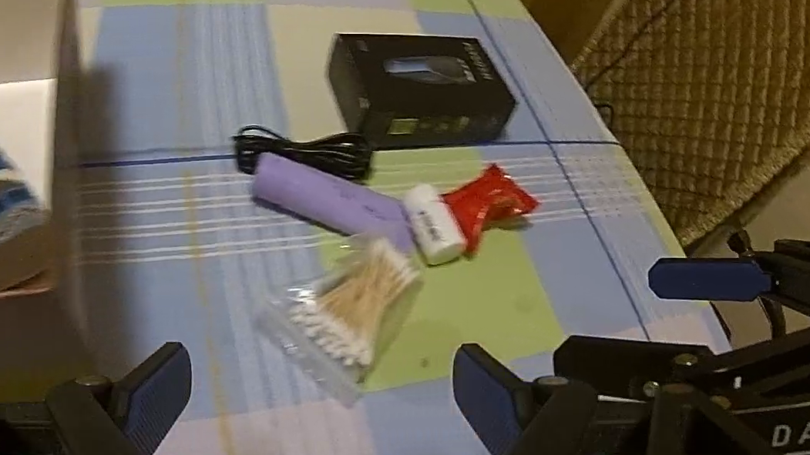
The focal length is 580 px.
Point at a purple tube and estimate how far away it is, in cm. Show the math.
Position in the image: (344, 206)
Opposite edges: (255, 174), (411, 230)
Size in pixels = sqrt((411 - 255)^2 + (230 - 174)^2) = 166 px
True size ≈ 10.5 cm
Distance from the camera = focal length * true size / size in pixels = 580 * 10.5 / 166 = 36.7 cm
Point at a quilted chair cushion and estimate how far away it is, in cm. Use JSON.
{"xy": [755, 60], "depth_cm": 65.0}
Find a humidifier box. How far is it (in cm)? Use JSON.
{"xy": [408, 92], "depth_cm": 39.2}
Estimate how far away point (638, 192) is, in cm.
45.6
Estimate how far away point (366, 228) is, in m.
0.358
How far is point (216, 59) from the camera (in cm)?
43.7
